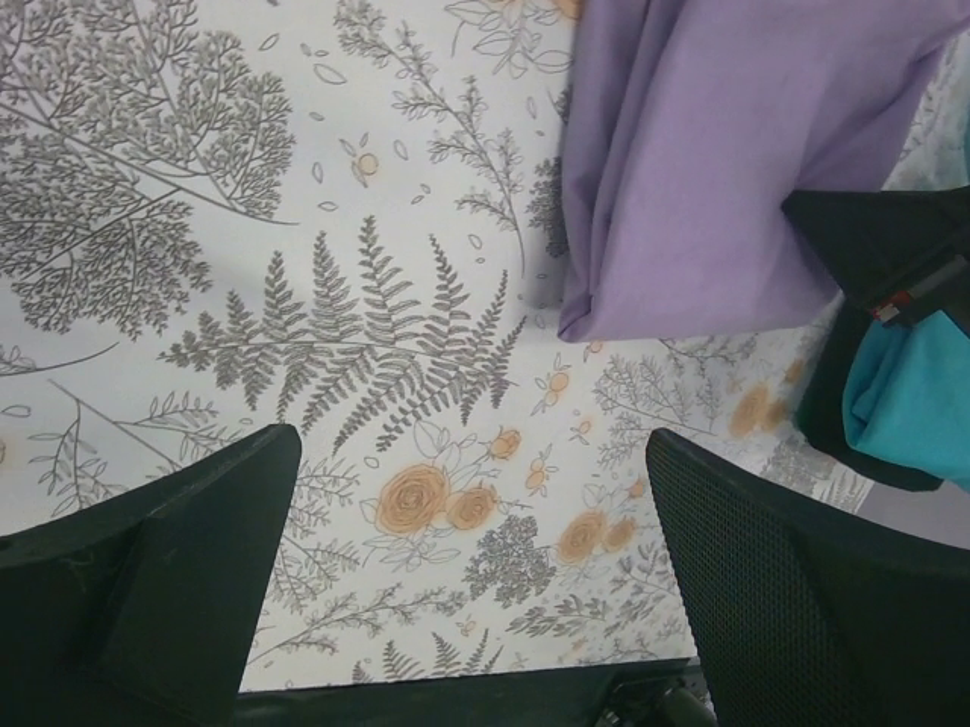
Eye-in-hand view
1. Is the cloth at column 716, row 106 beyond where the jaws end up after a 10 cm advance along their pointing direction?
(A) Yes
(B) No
(A) Yes
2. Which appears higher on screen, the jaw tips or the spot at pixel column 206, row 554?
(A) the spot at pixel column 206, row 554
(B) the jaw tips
(B) the jaw tips
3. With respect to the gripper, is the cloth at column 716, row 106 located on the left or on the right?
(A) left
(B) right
(B) right
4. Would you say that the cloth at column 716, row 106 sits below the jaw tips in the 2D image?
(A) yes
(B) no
(B) no
